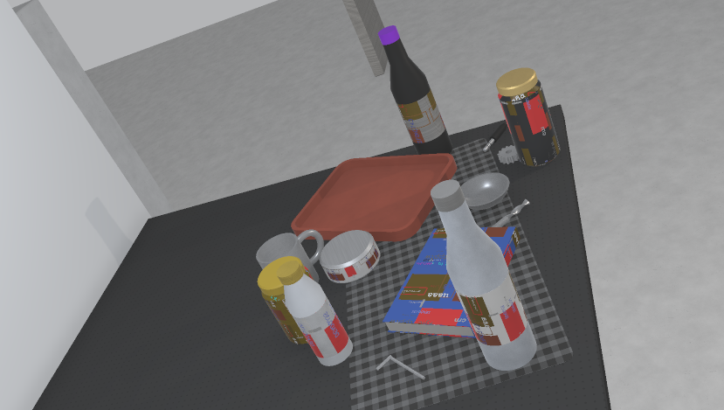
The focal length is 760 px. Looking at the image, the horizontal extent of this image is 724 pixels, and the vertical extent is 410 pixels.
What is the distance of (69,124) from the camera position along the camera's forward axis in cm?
136.9

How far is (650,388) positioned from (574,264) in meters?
0.912

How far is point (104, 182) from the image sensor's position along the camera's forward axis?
142.2 cm

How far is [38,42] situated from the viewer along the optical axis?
2590 mm

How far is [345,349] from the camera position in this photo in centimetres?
95.1

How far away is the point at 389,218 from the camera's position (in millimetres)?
1169

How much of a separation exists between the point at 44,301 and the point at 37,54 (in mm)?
440

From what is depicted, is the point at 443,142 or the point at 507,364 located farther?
the point at 443,142

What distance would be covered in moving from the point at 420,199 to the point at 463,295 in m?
0.405

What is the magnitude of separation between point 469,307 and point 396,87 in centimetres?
50.3

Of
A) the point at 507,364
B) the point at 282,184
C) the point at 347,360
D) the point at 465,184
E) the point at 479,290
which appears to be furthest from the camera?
the point at 282,184

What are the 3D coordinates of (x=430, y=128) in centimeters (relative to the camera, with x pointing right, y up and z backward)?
(11.2, 12.5, -123.0)

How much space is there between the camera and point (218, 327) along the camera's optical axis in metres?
1.120

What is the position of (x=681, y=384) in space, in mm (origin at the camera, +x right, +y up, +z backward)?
(703, -394, -1667)

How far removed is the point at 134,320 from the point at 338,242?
0.379 metres

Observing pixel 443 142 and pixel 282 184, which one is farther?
pixel 282 184

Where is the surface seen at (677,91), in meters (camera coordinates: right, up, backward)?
(1.082, 0.390, -2.602)

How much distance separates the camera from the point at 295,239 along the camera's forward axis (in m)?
1.087

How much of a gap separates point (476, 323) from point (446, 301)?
0.433 ft

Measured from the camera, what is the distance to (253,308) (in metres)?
1.125

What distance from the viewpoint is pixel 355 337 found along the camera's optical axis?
980 millimetres

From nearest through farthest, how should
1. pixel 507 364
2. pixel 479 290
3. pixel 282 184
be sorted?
pixel 479 290, pixel 507 364, pixel 282 184

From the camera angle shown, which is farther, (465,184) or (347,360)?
(465,184)
